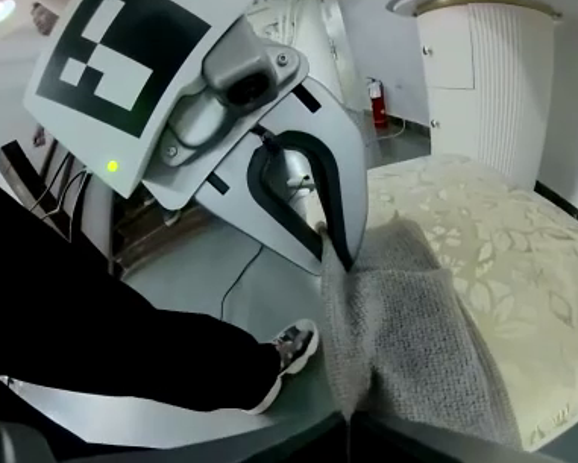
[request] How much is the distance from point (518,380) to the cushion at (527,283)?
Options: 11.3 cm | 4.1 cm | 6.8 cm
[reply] 6.8 cm
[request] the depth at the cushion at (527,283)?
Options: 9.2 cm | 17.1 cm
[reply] 9.2 cm
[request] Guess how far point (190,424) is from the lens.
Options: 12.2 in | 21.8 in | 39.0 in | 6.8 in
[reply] 21.8 in
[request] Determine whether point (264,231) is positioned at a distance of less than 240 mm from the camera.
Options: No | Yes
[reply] Yes
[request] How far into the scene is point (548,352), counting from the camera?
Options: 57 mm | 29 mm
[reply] 57 mm
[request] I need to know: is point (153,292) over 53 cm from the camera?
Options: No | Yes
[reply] Yes
